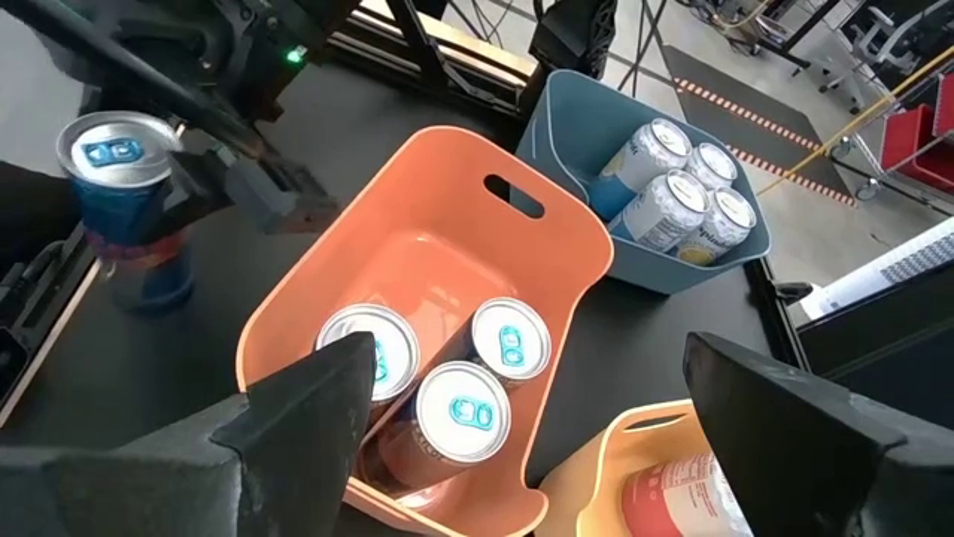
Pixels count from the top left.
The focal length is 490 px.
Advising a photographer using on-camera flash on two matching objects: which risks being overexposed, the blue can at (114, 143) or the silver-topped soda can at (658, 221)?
the blue can
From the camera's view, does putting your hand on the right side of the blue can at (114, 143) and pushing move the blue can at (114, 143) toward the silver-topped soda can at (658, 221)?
no
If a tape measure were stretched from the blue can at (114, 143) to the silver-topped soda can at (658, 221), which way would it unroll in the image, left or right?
right
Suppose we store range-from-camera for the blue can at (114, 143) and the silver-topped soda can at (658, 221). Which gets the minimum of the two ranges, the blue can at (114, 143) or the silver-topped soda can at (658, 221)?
the blue can
